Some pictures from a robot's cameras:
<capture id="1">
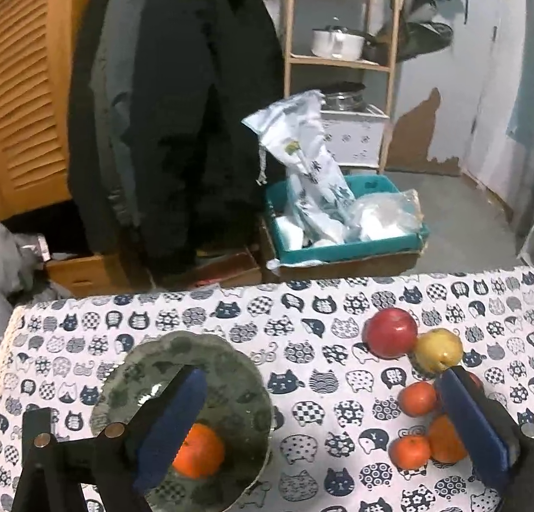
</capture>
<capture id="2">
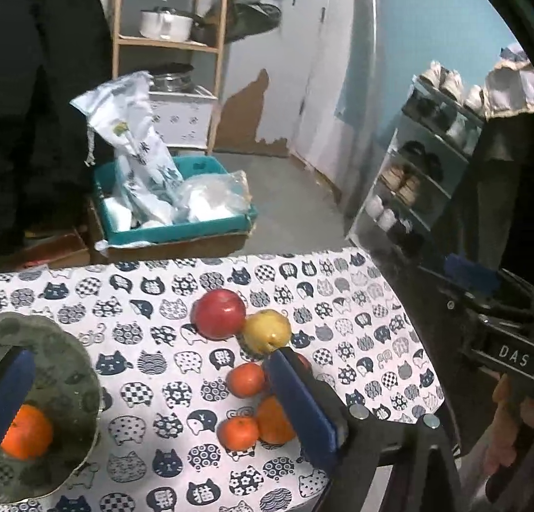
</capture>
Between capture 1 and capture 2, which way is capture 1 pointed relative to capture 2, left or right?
left
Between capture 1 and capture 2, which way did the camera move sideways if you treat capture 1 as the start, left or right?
right
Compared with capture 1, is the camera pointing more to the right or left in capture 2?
right
